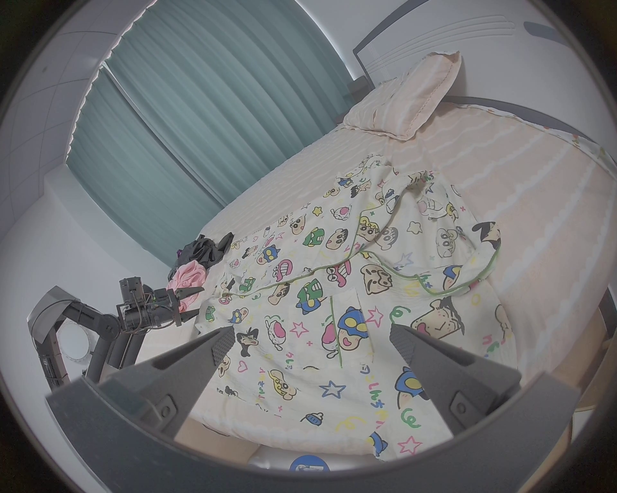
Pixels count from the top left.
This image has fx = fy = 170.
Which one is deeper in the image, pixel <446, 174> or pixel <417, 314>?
Of pixel <417, 314> and pixel <446, 174>, the one with the larger depth is pixel <446, 174>.
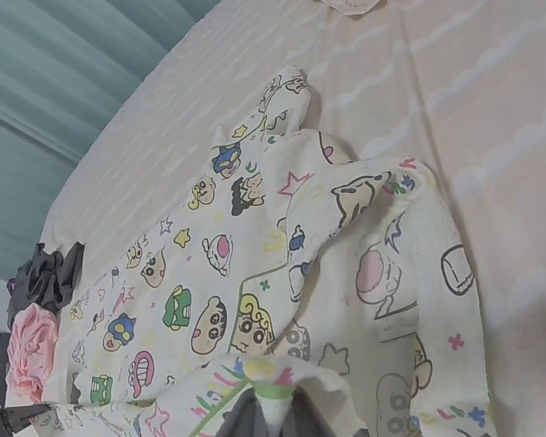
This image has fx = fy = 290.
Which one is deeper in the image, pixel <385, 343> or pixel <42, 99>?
Of pixel <42, 99> and pixel <385, 343>, the one with the larger depth is pixel <42, 99>.
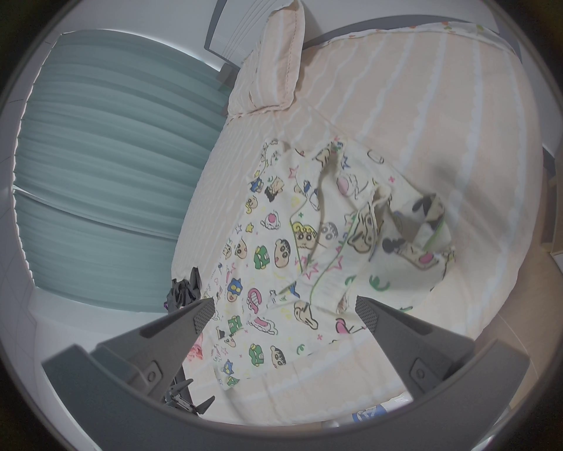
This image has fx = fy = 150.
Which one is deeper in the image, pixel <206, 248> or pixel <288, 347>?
Of pixel <288, 347> and pixel <206, 248>, the one with the larger depth is pixel <206, 248>.
